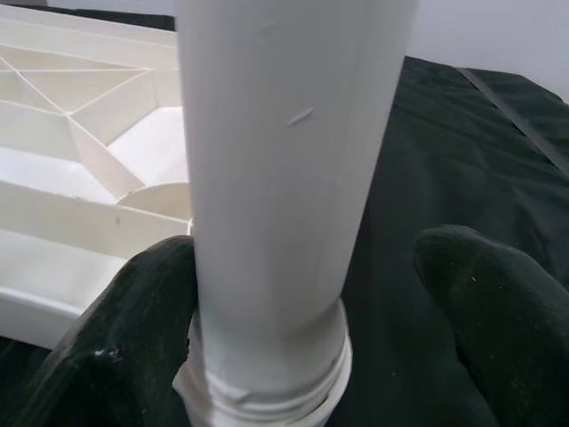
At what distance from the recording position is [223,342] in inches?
3.30

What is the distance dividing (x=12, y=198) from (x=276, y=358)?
140 mm

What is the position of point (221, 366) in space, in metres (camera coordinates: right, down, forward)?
(-0.015, 0.038, 0.087)

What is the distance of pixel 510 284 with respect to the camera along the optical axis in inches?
2.60

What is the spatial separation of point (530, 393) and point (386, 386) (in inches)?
2.40

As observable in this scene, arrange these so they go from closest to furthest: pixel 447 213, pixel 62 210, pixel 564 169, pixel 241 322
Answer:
pixel 241 322
pixel 62 210
pixel 447 213
pixel 564 169

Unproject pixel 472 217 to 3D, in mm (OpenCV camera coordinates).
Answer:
(112, 5, 211)

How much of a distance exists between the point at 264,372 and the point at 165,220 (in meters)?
0.081

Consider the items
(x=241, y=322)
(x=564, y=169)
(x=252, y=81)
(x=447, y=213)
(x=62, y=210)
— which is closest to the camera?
(x=252, y=81)

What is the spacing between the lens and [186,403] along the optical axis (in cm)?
9.4

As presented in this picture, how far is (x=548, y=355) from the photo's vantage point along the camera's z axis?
60 millimetres

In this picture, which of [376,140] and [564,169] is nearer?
[376,140]

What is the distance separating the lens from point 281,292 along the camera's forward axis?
7.0 cm

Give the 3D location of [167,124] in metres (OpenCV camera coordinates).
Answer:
(-0.085, -0.062, 0.261)

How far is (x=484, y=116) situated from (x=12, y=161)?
1.283 feet

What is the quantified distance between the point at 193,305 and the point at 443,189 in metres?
0.199

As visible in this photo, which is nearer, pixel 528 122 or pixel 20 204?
pixel 20 204

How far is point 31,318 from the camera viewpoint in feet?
0.381

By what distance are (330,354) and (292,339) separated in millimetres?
17

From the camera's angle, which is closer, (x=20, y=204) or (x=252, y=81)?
(x=252, y=81)

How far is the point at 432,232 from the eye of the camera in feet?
0.306

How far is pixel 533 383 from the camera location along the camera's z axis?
61mm

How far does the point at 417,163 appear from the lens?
0.847ft
